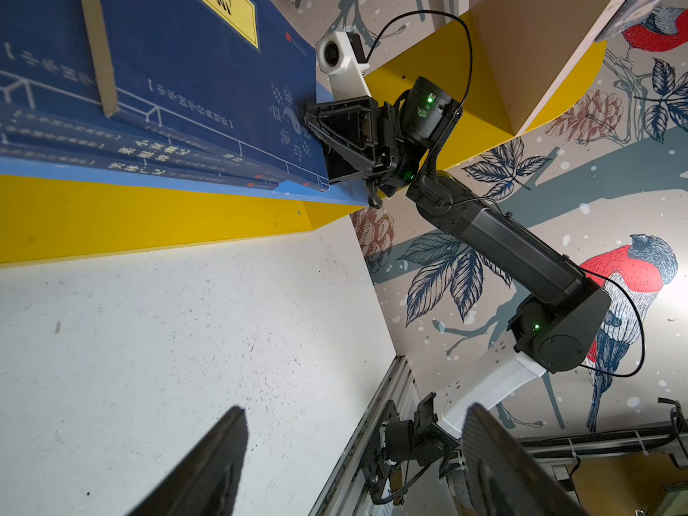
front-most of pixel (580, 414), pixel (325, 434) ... pixel (325, 434)
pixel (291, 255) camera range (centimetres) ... 51
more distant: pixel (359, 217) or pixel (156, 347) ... pixel (359, 217)
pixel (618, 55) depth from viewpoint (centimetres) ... 60
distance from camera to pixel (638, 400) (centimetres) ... 65
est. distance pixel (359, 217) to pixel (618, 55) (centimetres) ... 69
